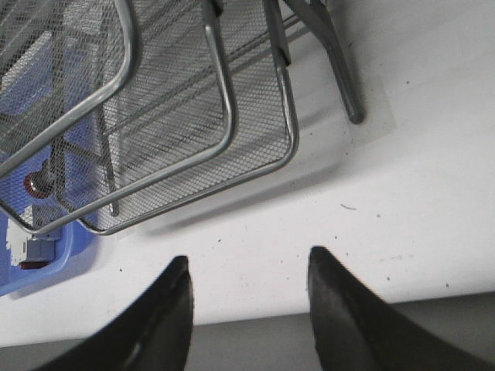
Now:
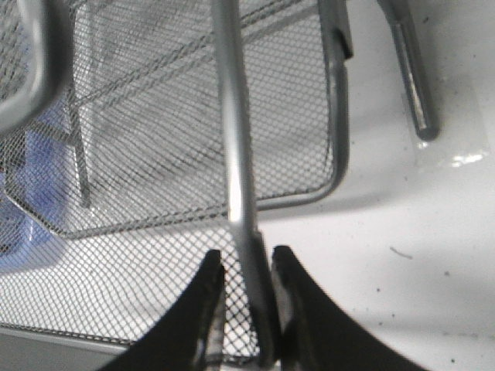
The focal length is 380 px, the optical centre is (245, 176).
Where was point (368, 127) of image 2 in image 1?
[319, 122]
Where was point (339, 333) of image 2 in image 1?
on the gripper
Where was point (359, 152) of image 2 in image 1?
[315, 141]
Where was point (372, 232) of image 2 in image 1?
[328, 196]
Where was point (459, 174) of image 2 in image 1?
[379, 144]
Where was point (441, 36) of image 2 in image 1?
[359, 54]
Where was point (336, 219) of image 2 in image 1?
[304, 191]
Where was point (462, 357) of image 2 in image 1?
[395, 274]
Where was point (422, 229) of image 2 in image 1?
[360, 187]
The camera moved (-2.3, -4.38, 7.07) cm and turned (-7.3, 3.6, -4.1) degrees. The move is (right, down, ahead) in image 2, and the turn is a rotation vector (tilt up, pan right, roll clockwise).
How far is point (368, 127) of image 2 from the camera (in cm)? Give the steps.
In image 1: (319, 122)
Lens distortion: small
Corrected for the turn = (319, 122) rotated by (7.3, -3.6, 4.1) degrees = (302, 77)
Disparity in x = 302 - 368 = -66 px
Pixels from centre = 302 - 245 = 57 px
Depth = (focal length · move right - pixels from centre · move ahead) / disparity = (380 · (-2.3) - 57 · 7.07) / (-66) = (-874 - 402.99) / (-66) = -1276.99 / (-66) = 19.3 cm
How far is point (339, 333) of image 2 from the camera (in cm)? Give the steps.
In image 1: it moves with the camera, so can't triangulate
Depth by eye ≈ 6.9 cm
